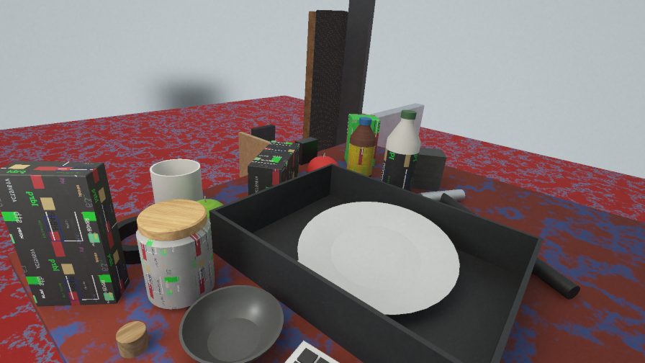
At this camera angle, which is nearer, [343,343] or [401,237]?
[343,343]

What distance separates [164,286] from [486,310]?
1.367ft

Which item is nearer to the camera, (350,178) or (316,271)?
(316,271)

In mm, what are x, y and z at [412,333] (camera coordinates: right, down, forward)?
(86, 145, 311)

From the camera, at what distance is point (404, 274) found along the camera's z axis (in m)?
0.47

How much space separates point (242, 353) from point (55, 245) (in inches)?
9.56

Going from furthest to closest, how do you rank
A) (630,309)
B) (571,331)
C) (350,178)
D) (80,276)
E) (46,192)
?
(350,178), (630,309), (571,331), (80,276), (46,192)

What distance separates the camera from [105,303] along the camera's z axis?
41.0 cm

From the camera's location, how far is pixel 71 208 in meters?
0.35

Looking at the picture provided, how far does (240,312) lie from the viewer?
40.5cm

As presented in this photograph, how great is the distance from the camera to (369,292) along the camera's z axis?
44.2 centimetres

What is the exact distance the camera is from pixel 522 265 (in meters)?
0.51

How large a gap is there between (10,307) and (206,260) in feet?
5.52

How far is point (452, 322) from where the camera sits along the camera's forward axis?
0.42m

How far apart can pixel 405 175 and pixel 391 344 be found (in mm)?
408

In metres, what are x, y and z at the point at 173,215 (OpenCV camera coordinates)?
(-0.178, 0.041, 0.392)

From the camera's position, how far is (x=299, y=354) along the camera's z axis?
35.1 cm

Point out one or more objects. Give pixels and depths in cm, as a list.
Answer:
- box (307, 150): 88.7 cm
- cylinder (132, 339): 34.2 cm
- plate (381, 255): 50.7 cm
- bottle (362, 148): 77.6 cm
